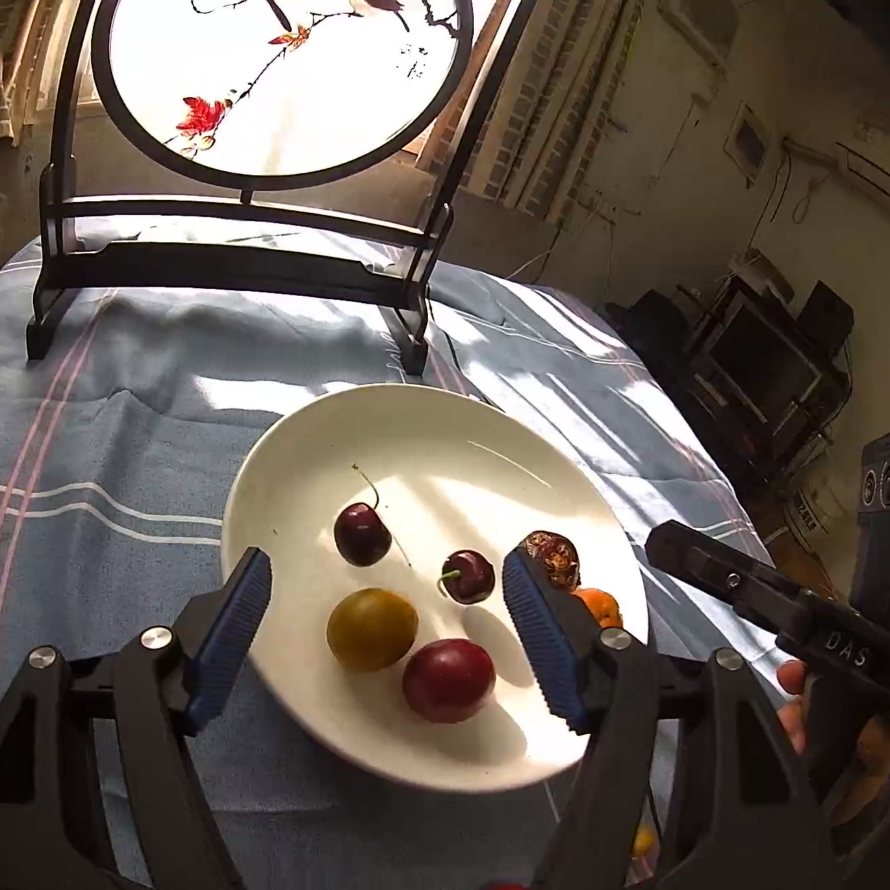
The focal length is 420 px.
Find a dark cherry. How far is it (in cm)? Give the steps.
Position in the image: (465, 573)
Edges: (449, 595), (485, 559)
Size in pixels = √((485 - 449)² + (595 - 559)²) = 51 px
Physical size ≈ 2.6 cm
Distance from the camera = focal length · physical size / size in pixels = 420 · 2.6 / 51 = 21.4 cm
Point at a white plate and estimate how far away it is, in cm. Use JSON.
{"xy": [461, 477], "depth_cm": 29.1}
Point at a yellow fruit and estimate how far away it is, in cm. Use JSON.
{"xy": [374, 626], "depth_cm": 16.5}
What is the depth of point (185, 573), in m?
0.191
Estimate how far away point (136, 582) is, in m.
0.174
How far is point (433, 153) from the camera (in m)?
0.766
